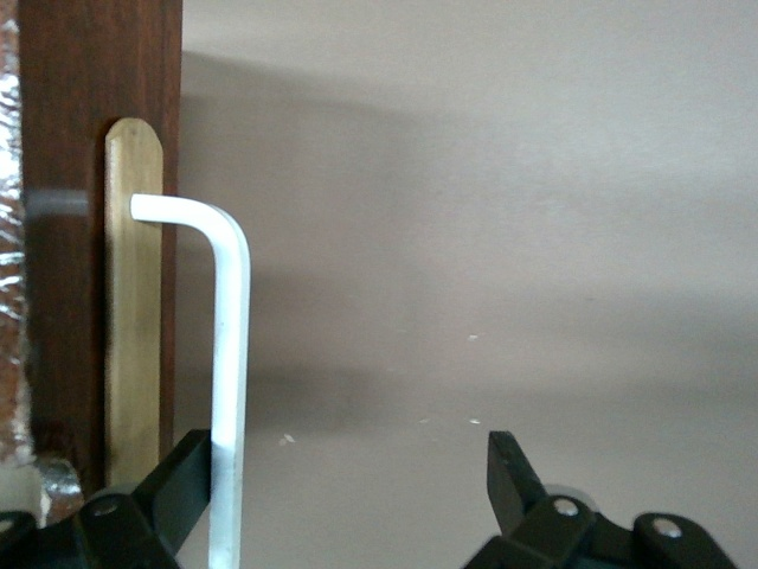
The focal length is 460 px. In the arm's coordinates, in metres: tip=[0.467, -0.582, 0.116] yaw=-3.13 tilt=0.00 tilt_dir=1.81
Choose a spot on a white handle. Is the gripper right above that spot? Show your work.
White handle: at (226, 356)
Spot straight below the gripper: (366, 369)
Gap right in the image ≈ -0.034 m
Gap up in the image ≈ 0.045 m
Image right, in the arm's axes = (cos(yaw), sin(yaw)) = (cos(-3.13), sin(-3.13)) = (-1.000, -0.012)
Image up, in the arm's axes = (-sin(yaw), cos(yaw)) = (0.012, -1.000)
Move = gap right × image right + gap up × image up = -0.034 × (-1.000, -0.012) + 0.045 × (0.012, -1.000) = (0.035, -0.045) m
New position = tip + move = (0.467, -0.582) + (0.035, -0.045) = (0.502, -0.627) m
Distance to move = √(0.035² + (-0.045)²) = 0.057 m
Lined up (within 0.02 m)? 0.057 ≥ 0.02, so no
